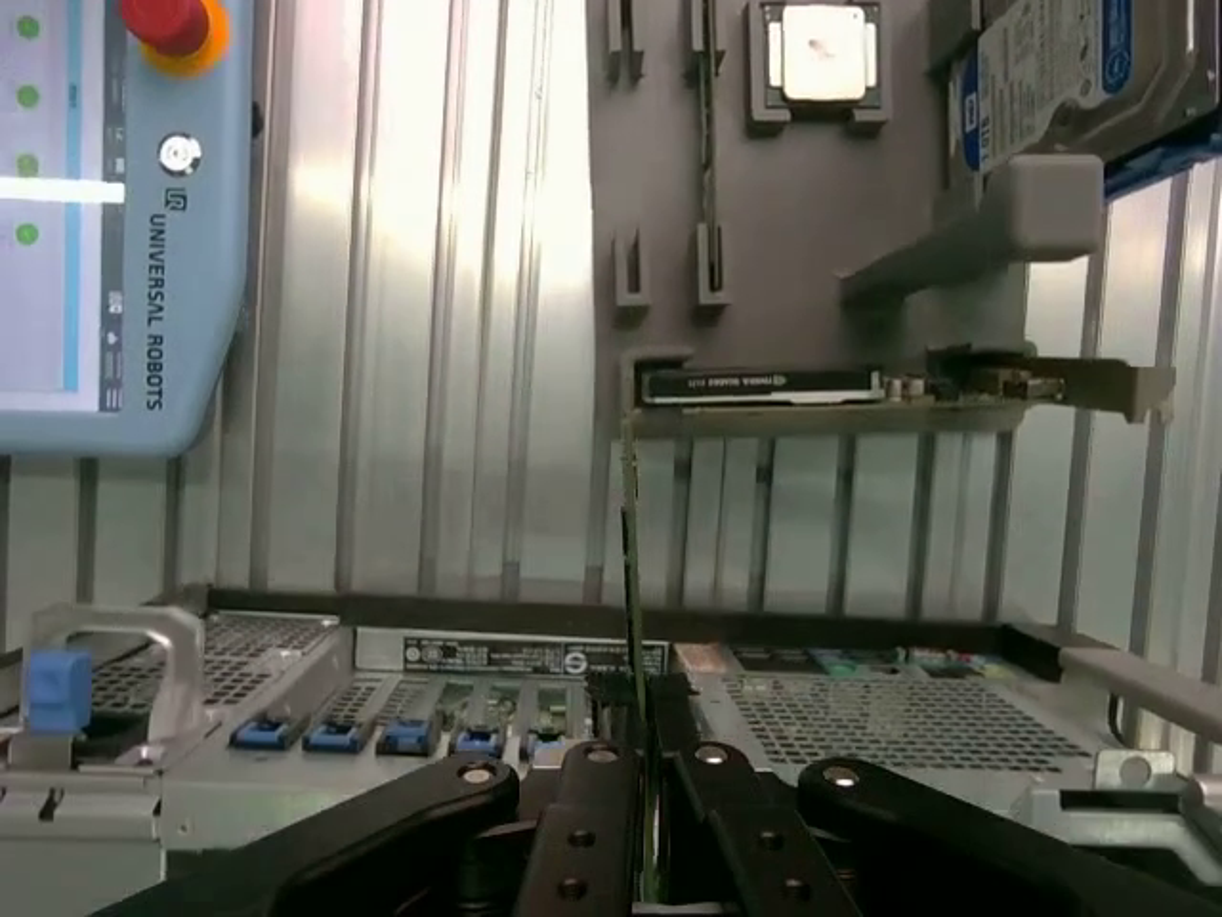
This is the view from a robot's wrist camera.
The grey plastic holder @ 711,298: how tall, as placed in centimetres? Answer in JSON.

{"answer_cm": 3.2}

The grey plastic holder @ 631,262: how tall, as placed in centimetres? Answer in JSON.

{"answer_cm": 3.1}

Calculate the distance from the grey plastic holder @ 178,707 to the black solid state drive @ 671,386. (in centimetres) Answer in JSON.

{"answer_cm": 19.2}

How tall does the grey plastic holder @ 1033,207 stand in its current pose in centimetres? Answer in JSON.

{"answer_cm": 14.9}

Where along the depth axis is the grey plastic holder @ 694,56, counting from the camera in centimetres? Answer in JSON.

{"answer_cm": 33.3}

